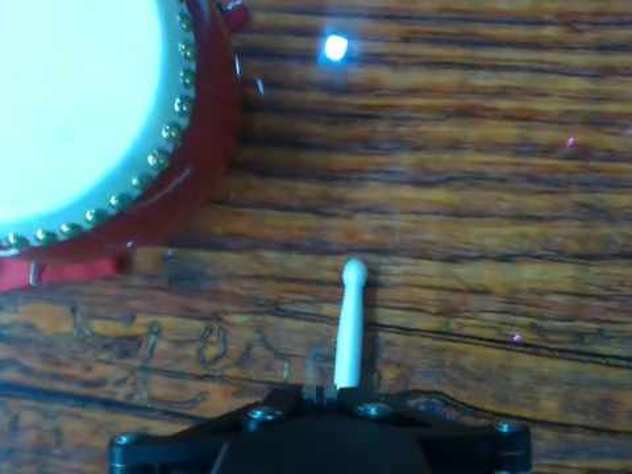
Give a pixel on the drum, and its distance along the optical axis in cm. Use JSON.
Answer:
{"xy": [37, 107], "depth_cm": 27.2}

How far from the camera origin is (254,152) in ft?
1.252

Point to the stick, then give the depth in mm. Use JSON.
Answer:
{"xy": [350, 328], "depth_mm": 363}

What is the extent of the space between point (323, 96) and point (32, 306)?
0.753 ft

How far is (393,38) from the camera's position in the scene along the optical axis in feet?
1.239

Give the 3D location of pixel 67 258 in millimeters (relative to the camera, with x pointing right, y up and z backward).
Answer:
(-127, -11, -310)

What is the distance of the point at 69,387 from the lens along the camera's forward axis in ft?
1.259

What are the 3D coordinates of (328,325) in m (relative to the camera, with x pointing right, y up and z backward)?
(0.008, -0.056, -0.373)

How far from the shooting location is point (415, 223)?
1.220 ft

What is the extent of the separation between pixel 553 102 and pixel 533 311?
131 mm

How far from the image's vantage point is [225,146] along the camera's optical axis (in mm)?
329

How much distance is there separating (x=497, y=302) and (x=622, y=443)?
111 mm

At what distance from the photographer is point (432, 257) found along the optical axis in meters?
0.370

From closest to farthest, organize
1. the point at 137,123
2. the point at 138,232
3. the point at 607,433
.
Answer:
the point at 137,123 → the point at 138,232 → the point at 607,433

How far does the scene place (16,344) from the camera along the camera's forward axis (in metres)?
0.388

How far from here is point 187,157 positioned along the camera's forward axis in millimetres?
293

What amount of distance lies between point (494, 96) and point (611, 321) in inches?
6.13

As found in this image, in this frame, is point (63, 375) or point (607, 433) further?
point (63, 375)
